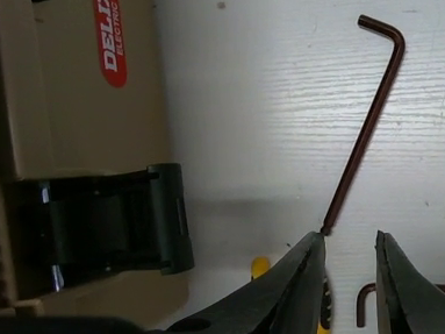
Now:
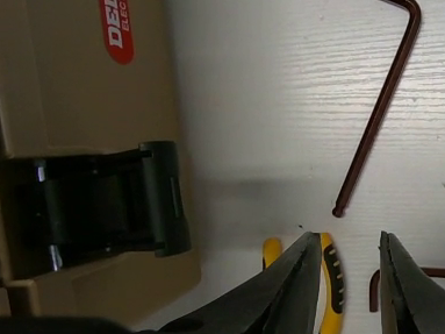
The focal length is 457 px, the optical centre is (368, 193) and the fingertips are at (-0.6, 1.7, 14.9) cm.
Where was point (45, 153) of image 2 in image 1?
[52, 174]
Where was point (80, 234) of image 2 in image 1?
[82, 254]
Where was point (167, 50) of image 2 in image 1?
[157, 73]
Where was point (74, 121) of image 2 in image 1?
[73, 143]
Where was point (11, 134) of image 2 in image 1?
[21, 156]
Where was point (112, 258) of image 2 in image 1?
[111, 277]
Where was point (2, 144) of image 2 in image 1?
[13, 167]
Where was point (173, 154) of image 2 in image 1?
[179, 175]
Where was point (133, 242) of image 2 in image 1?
[134, 261]
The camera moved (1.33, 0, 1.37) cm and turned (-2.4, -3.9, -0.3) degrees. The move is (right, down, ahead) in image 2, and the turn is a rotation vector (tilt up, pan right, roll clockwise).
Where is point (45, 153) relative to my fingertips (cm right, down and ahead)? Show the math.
Match in image 1: (52, 174)
Lens distortion: small
Without the rotation = (52, 174) rotated by (2.4, 3.9, 0.3) degrees = (95, 154)
Shift in x = 95 - 45 = 50 px
Pixels from centre = 95 - 368 = -273 px
Depth = (focal length × move right - pixels from centre × move ahead) / shift = (457 × 1.33 - (-273) × 1.37) / 50 = (607.81 - (-374.01)) / 50 = 981.82 / 50 = 19.6 cm
Right of the camera ≈ -14.1 cm
Down from the camera ≈ -1.7 cm
Offset = (right, down, depth) - fingertips = (-14.1, -1.7, 19.6) - (-0.6, 1.7, 14.9) = (-13.5, -3.4, 4.7) cm
Is that point where the fingertips would close? no
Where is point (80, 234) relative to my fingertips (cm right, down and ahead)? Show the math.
Match in image 1: (82, 254)
Lens distortion: small
Without the rotation = (82, 254) rotated by (2.4, 3.9, 0.3) degrees = (124, 231)
Shift in x = 124 - 80 = 44 px
Pixels from centre = 124 - 368 = -244 px
Depth = (focal length × move right - pixels from centre × move ahead) / shift = (457 × 1.33 - (-244) × 1.37) / 44 = (607.81 - (-334.28)) / 44 = 942.09 / 44 = 21.4 cm
Right of the camera ≈ -13.7 cm
Down from the camera ≈ 2.0 cm
Offset = (right, down, depth) - fingertips = (-13.7, 2.0, 21.4) - (-0.6, 1.7, 14.9) = (-13.1, 0.3, 6.5) cm
Is that point where the fingertips would close? no
